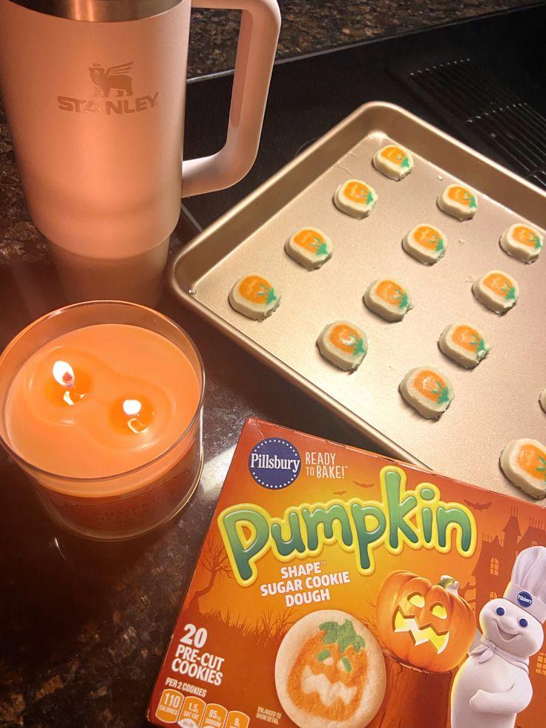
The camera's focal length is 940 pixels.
What is the true length of the stanley logo at (110, 93), not its size in pixels?
(A) 0.7 cm (B) 4.6 cm (C) 2.4 cm (D) 1.3 cm
(B) 4.6 cm
Okay, and how long is the 'pumpkin' text?
(A) 12.9 cm (B) 20.9 cm
(A) 12.9 cm
What width must the gripper clear to close on the orange candle wax at (100, 401)?
(A) 15.8 cm (B) 9.6 cm
(B) 9.6 cm
